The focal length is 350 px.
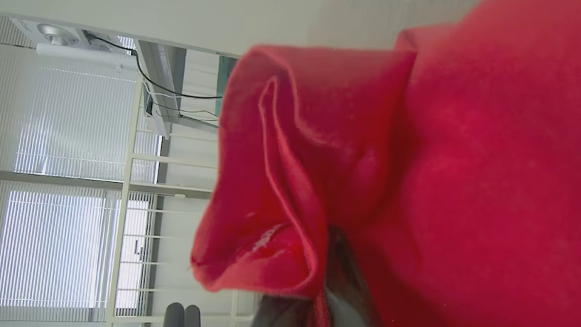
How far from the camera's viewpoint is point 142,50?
1.220 meters

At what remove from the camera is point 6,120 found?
2444mm

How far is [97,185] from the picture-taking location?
99.31 inches

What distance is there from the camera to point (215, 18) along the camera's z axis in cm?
100.7

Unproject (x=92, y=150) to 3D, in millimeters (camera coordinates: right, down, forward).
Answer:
(-1386, -84, 2570)

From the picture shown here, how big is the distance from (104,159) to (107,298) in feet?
3.161

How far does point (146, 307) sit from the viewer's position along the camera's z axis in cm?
244.5

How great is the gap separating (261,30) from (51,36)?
0.856 metres

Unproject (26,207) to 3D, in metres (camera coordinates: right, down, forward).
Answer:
(-1.727, 0.290, 2.357)

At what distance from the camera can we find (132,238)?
2530 mm

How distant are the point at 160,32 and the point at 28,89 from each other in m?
2.022

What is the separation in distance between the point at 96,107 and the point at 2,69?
0.615m

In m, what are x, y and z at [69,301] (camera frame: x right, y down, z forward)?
(-1.461, 0.911, 2.288)

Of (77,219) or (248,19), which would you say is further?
(77,219)

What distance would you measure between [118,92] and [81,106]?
0.886 feet

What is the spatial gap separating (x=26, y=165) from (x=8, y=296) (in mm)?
853

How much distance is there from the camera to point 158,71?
137.2 cm

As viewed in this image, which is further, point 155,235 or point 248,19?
point 155,235

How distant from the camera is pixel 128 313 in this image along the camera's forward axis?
2.403m

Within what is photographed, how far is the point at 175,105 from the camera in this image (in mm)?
1730
